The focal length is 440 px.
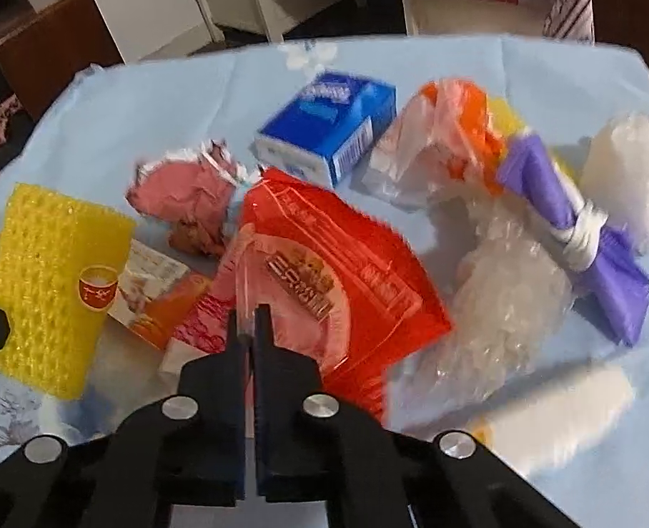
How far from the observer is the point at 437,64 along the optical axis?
280 millimetres

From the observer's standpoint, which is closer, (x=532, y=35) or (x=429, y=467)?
(x=429, y=467)

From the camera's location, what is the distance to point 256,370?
0.317 feet

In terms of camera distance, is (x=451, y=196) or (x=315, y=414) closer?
(x=315, y=414)

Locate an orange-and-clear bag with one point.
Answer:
(447, 142)

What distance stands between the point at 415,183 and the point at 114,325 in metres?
0.166

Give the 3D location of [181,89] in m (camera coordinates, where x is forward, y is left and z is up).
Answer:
(0.325, 0.114, 0.141)

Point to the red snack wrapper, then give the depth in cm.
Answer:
[330,277], 13.9 cm

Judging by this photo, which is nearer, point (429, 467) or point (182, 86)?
point (429, 467)

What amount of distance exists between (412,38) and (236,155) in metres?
0.161

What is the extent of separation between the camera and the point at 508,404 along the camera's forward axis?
15.9 cm

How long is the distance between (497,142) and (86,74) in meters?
0.381

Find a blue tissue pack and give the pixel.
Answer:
(327, 134)

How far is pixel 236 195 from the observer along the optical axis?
200 mm

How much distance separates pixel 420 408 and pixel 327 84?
192mm

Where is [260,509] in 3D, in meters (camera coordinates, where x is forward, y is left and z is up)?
(0.151, 0.020, -0.096)

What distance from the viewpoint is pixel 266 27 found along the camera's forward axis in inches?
47.20

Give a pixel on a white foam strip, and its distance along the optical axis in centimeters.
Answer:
[565, 411], 13.7 centimeters

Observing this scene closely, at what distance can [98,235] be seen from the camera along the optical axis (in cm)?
14.9

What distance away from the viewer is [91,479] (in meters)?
0.062

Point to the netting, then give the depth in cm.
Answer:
(53, 277), 14.3 cm

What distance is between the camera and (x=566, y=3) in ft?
1.669
